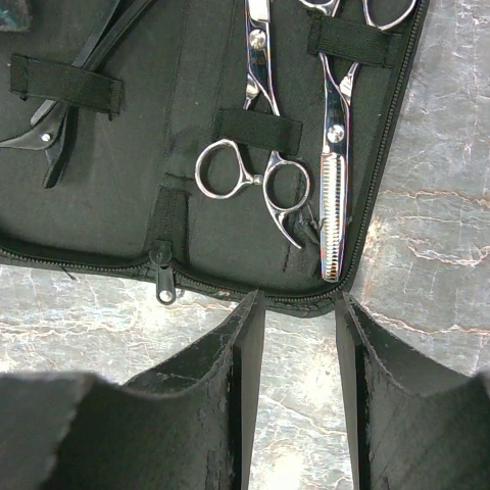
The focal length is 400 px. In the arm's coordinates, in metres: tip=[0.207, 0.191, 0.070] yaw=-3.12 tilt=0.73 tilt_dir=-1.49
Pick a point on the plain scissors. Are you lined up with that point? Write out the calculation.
Plain scissors: pixel (258, 61)
Going straight down, the gripper lands at: (307, 270)
Gap right in the image ≈ -0.022 m
Gap up in the image ≈ 0.103 m
Image right, in the arm's axes = (cos(yaw), sin(yaw)) = (cos(-3.12), sin(-3.12)) = (-1.000, -0.022)
Image up, in the arm's axes = (-sin(yaw), cos(yaw)) = (0.022, -1.000)
Move = gap right * image right + gap up * image up = -0.022 * (-1.000, -0.022) + 0.103 * (0.022, -1.000) = (0.024, -0.103) m
Goal = tip + move = (0.207, 0.191) + (0.024, -0.103) = (0.231, 0.088) m
Distance to move = sqrt(0.024^2 + (-0.103)^2) = 0.106 m
Lined up (within 0.02 m)? 0.106 >= 0.02, so no
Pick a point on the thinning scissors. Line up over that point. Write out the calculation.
Thinning scissors: pixel (331, 204)
Going straight down, the gripper lands at: (307, 270)
Gap right in the image ≈ 0.013 m
Gap up in the image ≈ 0.034 m
Image right, in the arm's axes = (cos(yaw), sin(yaw)) = (cos(-3.12), sin(-3.12)) = (-1.000, -0.022)
Image up, in the arm's axes = (-sin(yaw), cos(yaw)) = (0.022, -1.000)
Move = gap right * image right + gap up * image up = 0.013 * (-1.000, -0.022) + 0.034 * (0.022, -1.000) = (-0.012, -0.034) m
Goal = tip + move = (0.207, 0.191) + (-0.012, -0.034) = (0.195, 0.157) m
Distance to move = sqrt((-0.012)^2 + (-0.034)^2) = 0.036 m
Already lined up (within 0.02 m)? 0.036 >= 0.02, so no
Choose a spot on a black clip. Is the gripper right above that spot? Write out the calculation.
Black clip: pixel (44, 135)
Going straight down, the gripper lands at: (307, 270)
Gap right in the image ≈ -0.135 m
Gap up in the image ≈ 0.071 m
Image right, in the arm's axes = (cos(yaw), sin(yaw)) = (cos(-3.12), sin(-3.12)) = (-1.000, -0.022)
Image up, in the arm's axes = (-sin(yaw), cos(yaw)) = (0.022, -1.000)
Move = gap right * image right + gap up * image up = -0.135 * (-1.000, -0.022) + 0.071 * (0.022, -1.000) = (0.137, -0.068) m
Goal = tip + move = (0.207, 0.191) + (0.137, -0.068) = (0.344, 0.123) m
Distance to move = sqrt(0.137^2 + (-0.068)^2) = 0.153 m
Lined up (within 0.02 m)? 0.153 >= 0.02, so no
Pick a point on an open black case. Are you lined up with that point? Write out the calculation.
Open black case: pixel (134, 214)
Going straight down, the gripper lands at: (307, 270)
Gap right in the image ≈ -0.090 m
Gap up in the image ≈ 0.030 m
Image right, in the arm's axes = (cos(yaw), sin(yaw)) = (cos(-3.12), sin(-3.12)) = (-1.000, -0.022)
Image up, in the arm's axes = (-sin(yaw), cos(yaw)) = (0.022, -1.000)
Move = gap right * image right + gap up * image up = -0.090 * (-1.000, -0.022) + 0.030 * (0.022, -1.000) = (0.091, -0.028) m
Goal = tip + move = (0.207, 0.191) + (0.091, -0.028) = (0.298, 0.163) m
Distance to move = sqrt(0.091^2 + (-0.028)^2) = 0.095 m
Lined up (within 0.02 m)? 0.095 >= 0.02, so no
